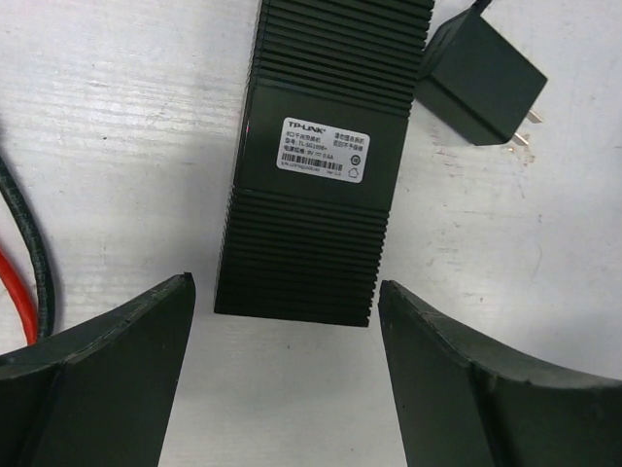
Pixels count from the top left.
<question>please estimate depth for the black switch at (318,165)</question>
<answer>0.167 metres</answer>
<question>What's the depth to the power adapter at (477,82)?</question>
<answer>0.177 metres</answer>
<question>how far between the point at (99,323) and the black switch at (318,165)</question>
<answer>0.100 metres</answer>
